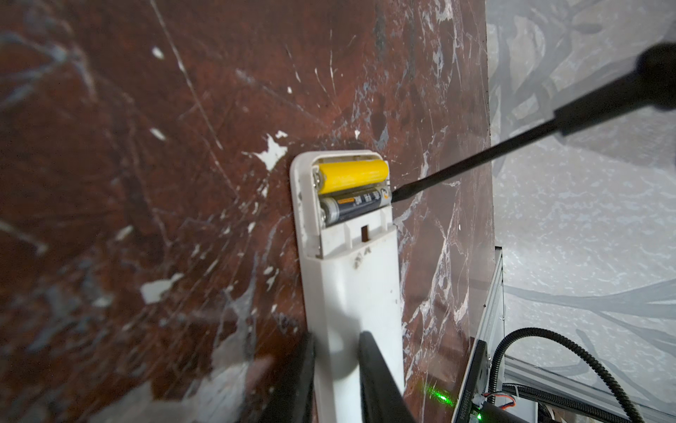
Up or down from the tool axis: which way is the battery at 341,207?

up

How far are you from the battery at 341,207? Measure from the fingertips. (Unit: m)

0.052

